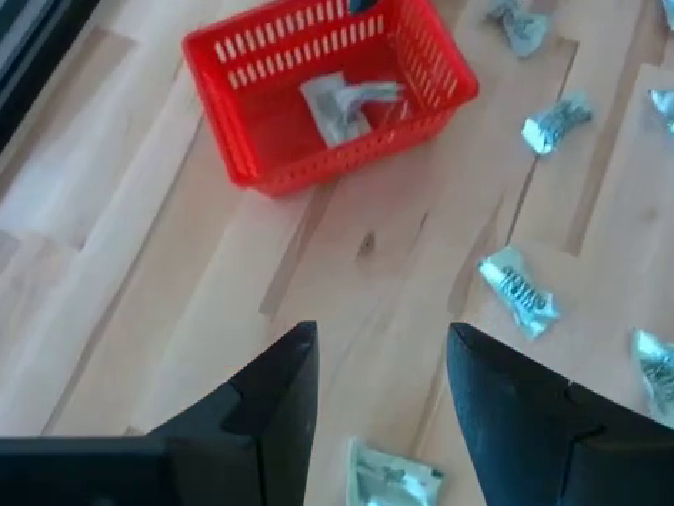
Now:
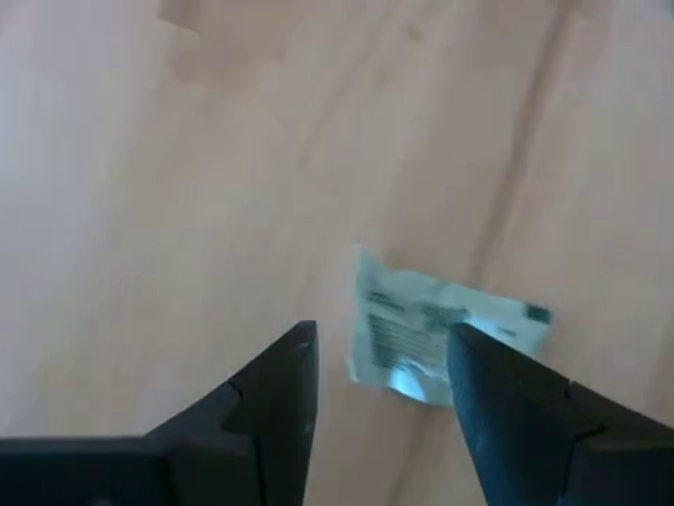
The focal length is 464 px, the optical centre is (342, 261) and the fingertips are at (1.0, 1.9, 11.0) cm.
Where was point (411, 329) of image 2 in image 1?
[378, 479]
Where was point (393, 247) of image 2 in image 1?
[370, 438]
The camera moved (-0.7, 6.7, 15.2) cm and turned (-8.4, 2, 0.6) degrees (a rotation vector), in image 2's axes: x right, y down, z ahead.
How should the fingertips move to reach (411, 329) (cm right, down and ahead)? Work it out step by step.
Same point in image 1: (378, 479)
Lens distortion: small
Without the rotation = (378, 479) rotated by (8.4, -2, -0.6) degrees = (362, 400)
Parallax in y = 400 − 329 = 71 px
Pixels from centre = 400 − 261 = 139 px
Depth = (focal length × move down − pixels from centre × move ahead) ÷ parallax = (464 × 6.7 − 139 × 15.2) ÷ 71 = (3108.8 − 2112.8) ÷ 71 = 996 ÷ 71 = 14.0 cm
Right of the camera = (x − centre x) × depth ÷ focal length = (411 − 342) × 14.0 ÷ 464 = 2.1 cm
Down from the camera = (y − centre y) × depth ÷ focal length = (329 − 261) × 14.0 ÷ 464 = 2.1 cm
From the fingertips = (right, down, depth) − fingertips = (2.1, 2.1, 14.0) − (1.0, 1.9, 11.0) = (1.1, 0.2, 3.0) cm
Between the fingers? no
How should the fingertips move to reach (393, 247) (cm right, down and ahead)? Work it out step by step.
Same point in image 1: (370, 438)
Lens distortion: small
Without the rotation = (370, 438) rotated by (8.4, -2, -0.6) degrees = (354, 363)
Parallax in y = 363 − 247 = 116 px
Pixels from centre = 363 − 261 = 102 px
Depth = (focal length × move down − pixels from centre × move ahead) ÷ parallax = (464 × 6.7 − 102 × 15.2) ÷ 116 = (3108.8 − 1550.4) ÷ 116 = 1558.4 ÷ 116 = 13.4 cm
Right of the camera = (x − centre x) × depth ÷ focal length = (393 − 342) × 13.4 ÷ 464 = 1.5 cm
Down from the camera = (y − centre y) × depth ÷ focal length = (247 − 261) × 13.4 ÷ 464 = -0.4 cm
From the fingertips = (right, down, depth) − fingertips = (1.5, -0.4, 13.4) − (1.0, 1.9, 11.0) = (0.5, -2.3, 2.4) cm
Between the fingers? no
